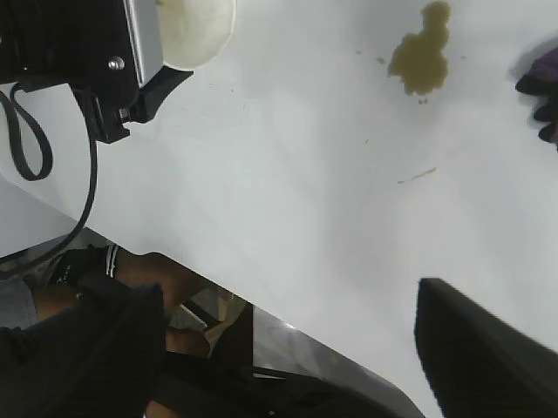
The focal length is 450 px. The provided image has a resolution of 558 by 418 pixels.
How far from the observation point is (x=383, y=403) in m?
0.373

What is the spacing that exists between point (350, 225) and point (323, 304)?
0.263 feet

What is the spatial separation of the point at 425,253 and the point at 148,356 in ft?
0.808

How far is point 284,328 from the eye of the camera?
423 mm

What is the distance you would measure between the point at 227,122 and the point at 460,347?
0.327 m

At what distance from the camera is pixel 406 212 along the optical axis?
316 millimetres

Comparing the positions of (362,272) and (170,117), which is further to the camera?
(170,117)

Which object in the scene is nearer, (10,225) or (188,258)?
(188,258)

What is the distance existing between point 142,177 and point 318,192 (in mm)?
223

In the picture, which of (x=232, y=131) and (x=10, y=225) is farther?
(x=10, y=225)

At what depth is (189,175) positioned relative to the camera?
44.1 cm

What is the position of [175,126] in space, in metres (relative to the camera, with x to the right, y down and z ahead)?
(-0.103, -0.071, 0.435)

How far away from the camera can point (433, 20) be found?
0.272 m

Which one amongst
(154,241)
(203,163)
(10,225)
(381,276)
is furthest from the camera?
(10,225)

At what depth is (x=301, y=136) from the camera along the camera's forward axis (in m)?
0.352

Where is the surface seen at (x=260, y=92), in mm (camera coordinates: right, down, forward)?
(-17, -87, 364)

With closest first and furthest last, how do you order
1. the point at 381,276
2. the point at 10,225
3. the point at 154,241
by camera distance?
1. the point at 381,276
2. the point at 154,241
3. the point at 10,225

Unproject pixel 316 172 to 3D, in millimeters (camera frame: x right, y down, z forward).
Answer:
(27, -21, 352)

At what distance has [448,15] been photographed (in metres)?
0.266

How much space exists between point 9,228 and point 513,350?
2.854ft

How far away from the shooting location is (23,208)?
77.9cm

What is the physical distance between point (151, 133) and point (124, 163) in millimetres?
63

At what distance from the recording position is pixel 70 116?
539 millimetres
